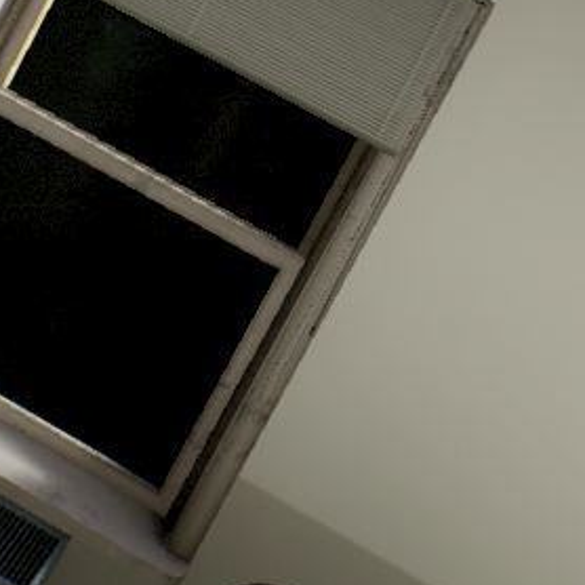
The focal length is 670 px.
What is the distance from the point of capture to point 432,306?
1.80m

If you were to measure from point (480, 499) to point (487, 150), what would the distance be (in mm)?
929

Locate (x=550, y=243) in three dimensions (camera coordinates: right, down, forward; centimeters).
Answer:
(69, -14, 174)

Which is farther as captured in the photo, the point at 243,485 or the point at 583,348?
the point at 243,485

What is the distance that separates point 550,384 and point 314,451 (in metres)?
0.65

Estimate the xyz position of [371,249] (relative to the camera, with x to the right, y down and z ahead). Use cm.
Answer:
(22, -13, 180)

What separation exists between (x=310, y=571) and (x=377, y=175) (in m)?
1.08

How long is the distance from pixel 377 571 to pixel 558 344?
0.78 meters

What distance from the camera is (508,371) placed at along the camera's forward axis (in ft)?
5.89

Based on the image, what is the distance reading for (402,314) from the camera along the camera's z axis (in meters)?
1.81

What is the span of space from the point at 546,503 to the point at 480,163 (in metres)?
0.92

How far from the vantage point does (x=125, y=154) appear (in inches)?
79.5

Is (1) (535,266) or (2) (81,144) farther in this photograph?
(2) (81,144)

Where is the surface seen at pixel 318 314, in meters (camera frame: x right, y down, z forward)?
(0.08, 0.05, 1.82)

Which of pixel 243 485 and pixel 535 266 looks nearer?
pixel 535 266

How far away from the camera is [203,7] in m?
1.73

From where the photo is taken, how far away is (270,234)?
6.57 ft

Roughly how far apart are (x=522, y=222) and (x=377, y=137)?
1.46 ft

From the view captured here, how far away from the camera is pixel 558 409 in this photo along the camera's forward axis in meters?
1.79

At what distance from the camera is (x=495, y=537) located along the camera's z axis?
6.09 feet

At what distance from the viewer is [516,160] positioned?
172cm
